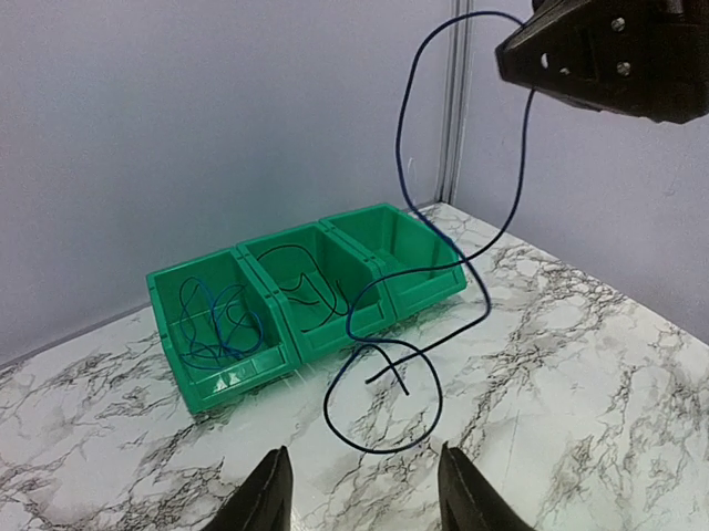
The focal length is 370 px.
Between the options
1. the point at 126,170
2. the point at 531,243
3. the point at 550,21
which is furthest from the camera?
the point at 531,243

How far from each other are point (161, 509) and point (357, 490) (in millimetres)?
173

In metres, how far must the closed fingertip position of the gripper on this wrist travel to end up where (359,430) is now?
0.256

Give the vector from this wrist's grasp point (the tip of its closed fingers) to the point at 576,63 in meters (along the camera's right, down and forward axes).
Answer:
(0.092, -0.144, 0.033)

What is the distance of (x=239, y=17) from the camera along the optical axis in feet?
1.296

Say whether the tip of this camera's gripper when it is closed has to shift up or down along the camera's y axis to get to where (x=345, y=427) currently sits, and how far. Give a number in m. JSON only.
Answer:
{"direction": "down", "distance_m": 0.093}

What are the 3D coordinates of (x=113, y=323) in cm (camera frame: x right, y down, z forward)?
(-34.4, 7.0, 43.9)

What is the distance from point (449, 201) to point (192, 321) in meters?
0.600

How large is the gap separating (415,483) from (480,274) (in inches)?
13.57

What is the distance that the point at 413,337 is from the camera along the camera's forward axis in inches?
17.18

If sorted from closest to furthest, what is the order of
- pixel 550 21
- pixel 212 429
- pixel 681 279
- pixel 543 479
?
pixel 550 21 < pixel 543 479 < pixel 212 429 < pixel 681 279

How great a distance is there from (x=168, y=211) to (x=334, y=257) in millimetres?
239

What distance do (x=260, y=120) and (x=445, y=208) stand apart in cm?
41.8

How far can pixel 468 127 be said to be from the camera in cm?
71.5

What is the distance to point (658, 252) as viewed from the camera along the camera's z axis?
47.2cm

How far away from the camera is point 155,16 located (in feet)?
1.086

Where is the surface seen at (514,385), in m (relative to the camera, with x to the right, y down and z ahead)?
(0.166, 0.122, 0.371)

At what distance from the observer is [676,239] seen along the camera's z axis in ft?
1.450

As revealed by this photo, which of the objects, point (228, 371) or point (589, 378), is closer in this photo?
point (228, 371)

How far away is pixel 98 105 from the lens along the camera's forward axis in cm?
34.2

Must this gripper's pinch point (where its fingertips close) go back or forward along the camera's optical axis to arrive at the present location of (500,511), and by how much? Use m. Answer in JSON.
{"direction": "back", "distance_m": 0.033}

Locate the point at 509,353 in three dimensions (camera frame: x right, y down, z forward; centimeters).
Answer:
(17.4, 9.5, 41.2)

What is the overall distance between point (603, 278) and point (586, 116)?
0.281m

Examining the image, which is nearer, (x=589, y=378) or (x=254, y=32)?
(x=589, y=378)

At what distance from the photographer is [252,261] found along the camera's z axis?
0.422m

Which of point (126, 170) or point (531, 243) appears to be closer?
point (126, 170)

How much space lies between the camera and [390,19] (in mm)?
529
